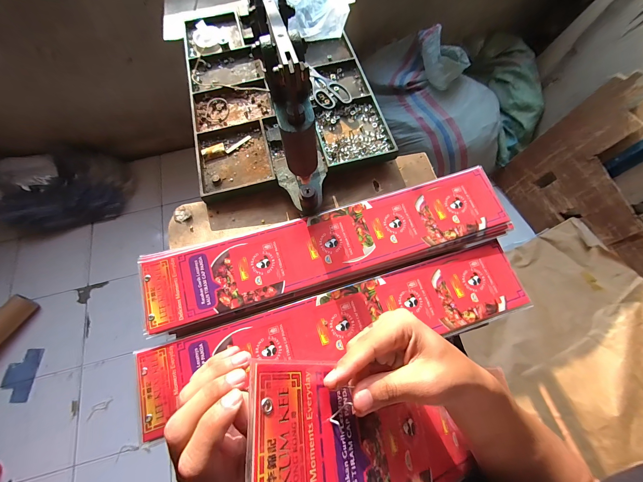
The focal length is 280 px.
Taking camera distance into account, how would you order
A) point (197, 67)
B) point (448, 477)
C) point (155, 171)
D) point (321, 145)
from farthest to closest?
1. point (155, 171)
2. point (197, 67)
3. point (321, 145)
4. point (448, 477)

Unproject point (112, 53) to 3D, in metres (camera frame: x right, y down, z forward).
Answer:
(-0.882, -0.793, 1.167)

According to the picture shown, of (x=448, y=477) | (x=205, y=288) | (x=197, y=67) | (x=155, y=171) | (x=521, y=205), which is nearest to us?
(x=448, y=477)

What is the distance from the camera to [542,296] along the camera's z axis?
1.053 m

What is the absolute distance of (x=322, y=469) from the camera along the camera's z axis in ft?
0.588

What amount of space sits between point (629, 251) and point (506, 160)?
54.9cm

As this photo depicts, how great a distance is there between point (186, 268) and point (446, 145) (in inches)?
42.43

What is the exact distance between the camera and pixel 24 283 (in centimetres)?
127.6

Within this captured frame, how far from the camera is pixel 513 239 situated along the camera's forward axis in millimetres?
1299

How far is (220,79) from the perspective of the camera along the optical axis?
0.605m

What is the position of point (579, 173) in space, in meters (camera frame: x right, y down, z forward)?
(0.994, -0.261, 1.065)

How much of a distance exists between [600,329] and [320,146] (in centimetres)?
120.6

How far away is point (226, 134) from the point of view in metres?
0.544

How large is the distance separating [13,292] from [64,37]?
1102mm

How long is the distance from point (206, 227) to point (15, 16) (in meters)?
1.196

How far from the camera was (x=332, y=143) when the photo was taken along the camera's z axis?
516mm

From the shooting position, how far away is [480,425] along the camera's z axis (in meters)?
0.267

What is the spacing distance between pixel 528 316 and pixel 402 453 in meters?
1.043

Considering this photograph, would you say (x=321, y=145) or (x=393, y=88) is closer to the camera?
(x=321, y=145)

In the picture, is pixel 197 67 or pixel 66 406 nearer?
pixel 197 67

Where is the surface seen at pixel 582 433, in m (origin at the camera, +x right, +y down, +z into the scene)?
(0.833, 0.617, 0.883)

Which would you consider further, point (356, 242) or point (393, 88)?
point (393, 88)

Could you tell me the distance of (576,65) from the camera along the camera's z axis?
112.6 centimetres
